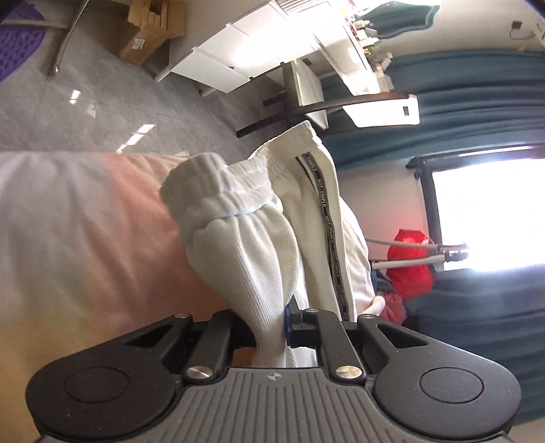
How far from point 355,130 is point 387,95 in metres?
0.685

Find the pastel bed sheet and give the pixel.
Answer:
[85,238]

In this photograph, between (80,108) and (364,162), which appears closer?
(80,108)

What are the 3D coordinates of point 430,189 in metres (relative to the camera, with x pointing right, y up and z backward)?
(1.082, 0.334, -1.517)

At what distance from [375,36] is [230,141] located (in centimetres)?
108.1

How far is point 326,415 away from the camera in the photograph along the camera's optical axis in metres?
0.046

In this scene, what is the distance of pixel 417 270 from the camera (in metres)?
1.259

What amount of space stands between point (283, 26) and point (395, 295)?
153.5 cm

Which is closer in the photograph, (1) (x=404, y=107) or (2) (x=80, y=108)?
(2) (x=80, y=108)

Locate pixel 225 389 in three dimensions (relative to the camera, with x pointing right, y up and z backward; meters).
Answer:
(-0.012, -0.038, -0.055)

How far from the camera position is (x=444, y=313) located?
4.708 ft

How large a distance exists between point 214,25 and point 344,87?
115.5 centimetres

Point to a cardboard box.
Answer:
[153,30]

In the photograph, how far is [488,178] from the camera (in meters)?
1.301

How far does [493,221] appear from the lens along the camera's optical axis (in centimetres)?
130.4

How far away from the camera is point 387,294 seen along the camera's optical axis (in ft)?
4.823

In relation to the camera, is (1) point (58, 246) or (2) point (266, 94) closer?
(1) point (58, 246)

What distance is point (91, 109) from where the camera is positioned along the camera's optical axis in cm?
64.1

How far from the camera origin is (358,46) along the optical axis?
829 millimetres

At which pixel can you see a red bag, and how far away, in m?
(411, 279), 1.281 m
